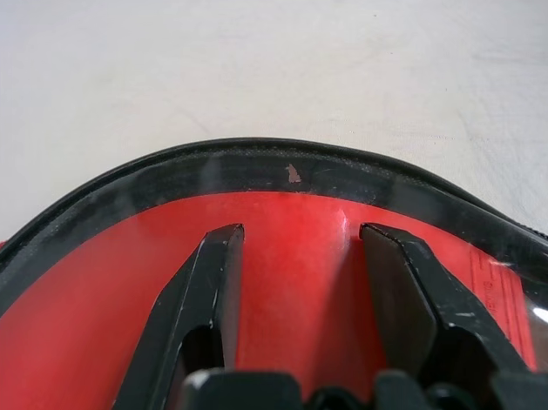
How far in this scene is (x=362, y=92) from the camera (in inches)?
6.21

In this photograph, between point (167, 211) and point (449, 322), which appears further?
point (167, 211)

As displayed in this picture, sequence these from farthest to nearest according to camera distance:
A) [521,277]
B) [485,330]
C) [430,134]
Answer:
[430,134] → [521,277] → [485,330]

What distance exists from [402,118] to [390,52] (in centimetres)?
4.9

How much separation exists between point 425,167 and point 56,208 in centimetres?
13.4

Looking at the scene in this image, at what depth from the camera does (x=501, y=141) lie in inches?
5.35

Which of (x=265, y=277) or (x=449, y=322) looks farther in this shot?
(x=265, y=277)

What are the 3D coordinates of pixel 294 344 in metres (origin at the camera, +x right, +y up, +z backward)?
(0.006, -0.038, -0.093)

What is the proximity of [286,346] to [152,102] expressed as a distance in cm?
12.9

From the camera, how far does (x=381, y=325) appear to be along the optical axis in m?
0.088

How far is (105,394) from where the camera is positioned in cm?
9.0

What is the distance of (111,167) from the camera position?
0.146 m

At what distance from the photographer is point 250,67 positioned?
17.5cm

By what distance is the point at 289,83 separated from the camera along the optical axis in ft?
0.542

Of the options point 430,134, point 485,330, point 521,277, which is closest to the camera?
point 485,330

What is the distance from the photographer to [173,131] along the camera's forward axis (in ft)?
0.506

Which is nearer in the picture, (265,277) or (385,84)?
(265,277)

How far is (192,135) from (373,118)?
0.079m

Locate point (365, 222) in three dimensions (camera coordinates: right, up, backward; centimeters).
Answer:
(3.0, -0.6, -11.4)

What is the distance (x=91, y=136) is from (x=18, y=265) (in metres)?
0.070

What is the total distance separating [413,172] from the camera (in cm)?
11.8

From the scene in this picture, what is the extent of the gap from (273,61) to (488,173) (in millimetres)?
112

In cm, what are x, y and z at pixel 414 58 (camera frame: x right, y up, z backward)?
(6.9, 7.2, -17.0)
